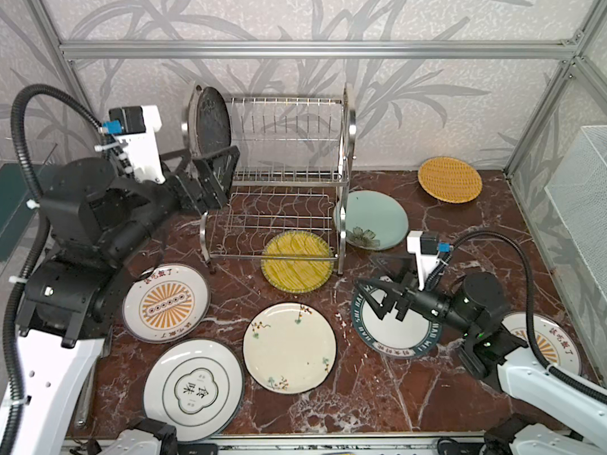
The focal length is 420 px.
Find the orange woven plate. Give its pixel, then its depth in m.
(452, 181), 1.215 m
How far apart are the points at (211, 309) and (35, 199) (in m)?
0.623
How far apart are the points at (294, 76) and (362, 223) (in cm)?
42.2
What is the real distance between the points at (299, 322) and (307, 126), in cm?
53.0
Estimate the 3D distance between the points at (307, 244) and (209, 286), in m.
0.263
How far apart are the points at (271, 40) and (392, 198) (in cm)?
52.3
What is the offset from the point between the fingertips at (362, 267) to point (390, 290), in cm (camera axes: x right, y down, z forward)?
3.0, 2.3, -8.7
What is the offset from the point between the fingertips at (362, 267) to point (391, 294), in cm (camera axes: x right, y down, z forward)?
3.1, 3.0, -8.8
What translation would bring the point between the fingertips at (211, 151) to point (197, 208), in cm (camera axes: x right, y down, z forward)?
-0.1, 7.9, -7.8
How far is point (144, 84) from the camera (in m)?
1.055
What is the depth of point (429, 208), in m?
1.165
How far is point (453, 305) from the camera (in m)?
0.648
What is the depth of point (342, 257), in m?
0.961
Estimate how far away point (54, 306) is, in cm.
39.4
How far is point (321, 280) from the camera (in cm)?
98.8
